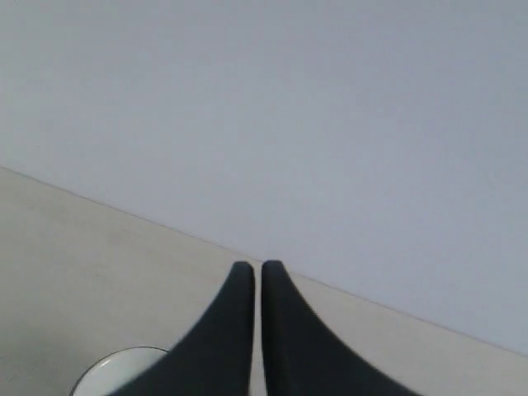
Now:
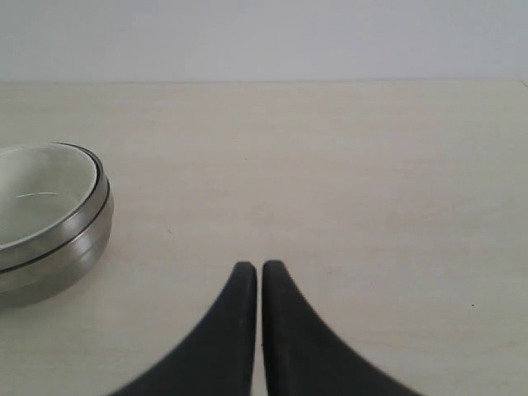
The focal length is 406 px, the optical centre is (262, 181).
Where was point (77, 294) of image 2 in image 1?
out of view
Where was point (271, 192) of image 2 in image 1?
out of view
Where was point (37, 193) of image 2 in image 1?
out of view
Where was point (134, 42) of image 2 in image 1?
[254, 240]
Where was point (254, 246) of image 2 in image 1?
out of view
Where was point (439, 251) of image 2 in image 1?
out of view
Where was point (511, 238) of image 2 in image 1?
out of view
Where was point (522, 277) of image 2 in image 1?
out of view
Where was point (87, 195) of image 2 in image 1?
out of view
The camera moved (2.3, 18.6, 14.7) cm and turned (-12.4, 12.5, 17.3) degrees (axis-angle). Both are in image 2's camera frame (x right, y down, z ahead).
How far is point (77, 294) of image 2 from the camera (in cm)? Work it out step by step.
Match in image 1: out of view, so can't triangulate
Estimated depth ~ 32.5 cm
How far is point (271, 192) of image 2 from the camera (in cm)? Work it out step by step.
Match in image 1: out of view, so can't triangulate
Estimated depth ~ 42.7 cm
